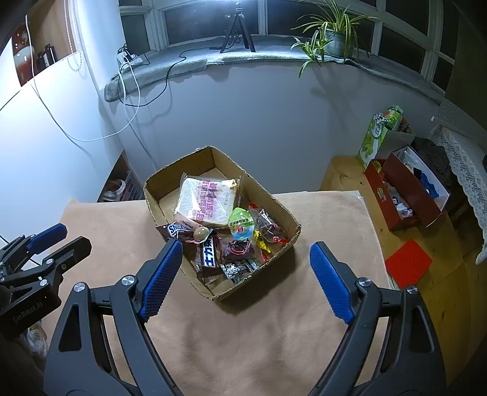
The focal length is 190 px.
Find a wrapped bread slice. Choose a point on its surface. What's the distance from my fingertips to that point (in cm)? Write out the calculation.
Where the fingertips would meet: at (246, 244), depth: about 12.9 cm
Wrapped bread slice: at (207, 202), depth: about 31.5 cm
Ahead = object depth - fingertip depth = 31.5 - 12.9 = 18.6 cm
Right of the fingertips: about -6.5 cm
Down from the fingertips: about -1.9 cm
Straight-line distance = sqrt(ahead^2 + right^2 + down^2) = sqrt(18.6^2 + (-6.5)^2 + (-1.9)^2) = 19.8 cm
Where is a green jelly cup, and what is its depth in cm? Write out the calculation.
Pixel: (240, 224)
Edge pixels: (234, 209), (248, 238)
Size in the image = sqrt((248 - 234)^2 + (238 - 209)^2) = 32 px
Actual size: about 5.1 cm
Depth = focal length * actual size / size in the image = 190 * 5.1 / 32 = 30.3 cm
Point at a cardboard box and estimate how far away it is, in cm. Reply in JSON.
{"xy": [290, 227], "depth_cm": 28.2}
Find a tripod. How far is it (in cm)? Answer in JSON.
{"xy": [246, 38], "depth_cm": 46.6}
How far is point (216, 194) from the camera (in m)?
0.315
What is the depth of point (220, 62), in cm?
47.6
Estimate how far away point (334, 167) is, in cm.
77.5
